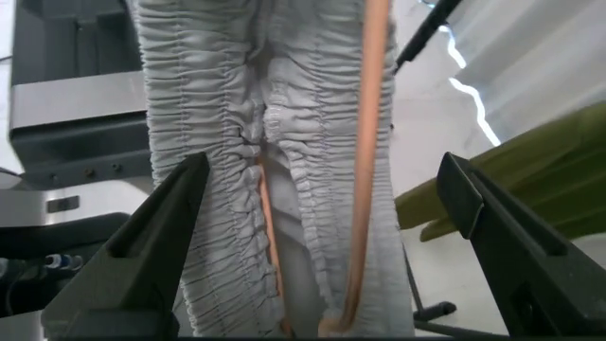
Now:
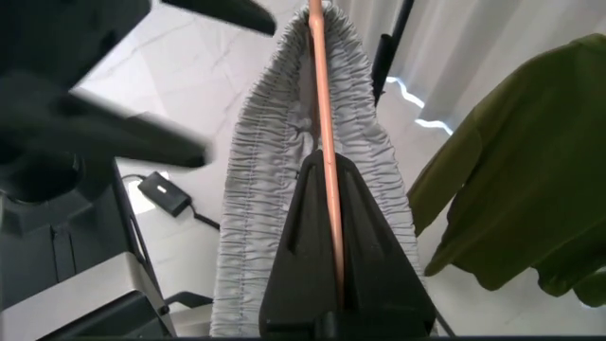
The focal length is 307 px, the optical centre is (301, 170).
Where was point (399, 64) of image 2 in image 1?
[458, 15]
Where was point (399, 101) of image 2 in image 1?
[441, 55]
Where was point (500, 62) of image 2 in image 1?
[568, 40]
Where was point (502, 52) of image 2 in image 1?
[576, 30]
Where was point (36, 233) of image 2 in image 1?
[58, 19]
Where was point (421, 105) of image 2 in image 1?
[462, 65]
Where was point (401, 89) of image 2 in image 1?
[449, 43]
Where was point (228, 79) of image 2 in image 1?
out of view
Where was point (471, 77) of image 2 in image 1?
[528, 49]
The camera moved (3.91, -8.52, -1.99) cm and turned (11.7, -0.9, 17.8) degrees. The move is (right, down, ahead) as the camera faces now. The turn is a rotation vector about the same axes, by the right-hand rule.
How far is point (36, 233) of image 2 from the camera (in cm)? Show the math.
Same point in image 1: (58, 19)
Lens distortion: too large to triangulate
Depth by eye ~ 37.0 cm
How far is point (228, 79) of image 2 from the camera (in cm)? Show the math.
Same point in image 1: out of view, so can't triangulate
Depth by eye ~ 165.6 cm
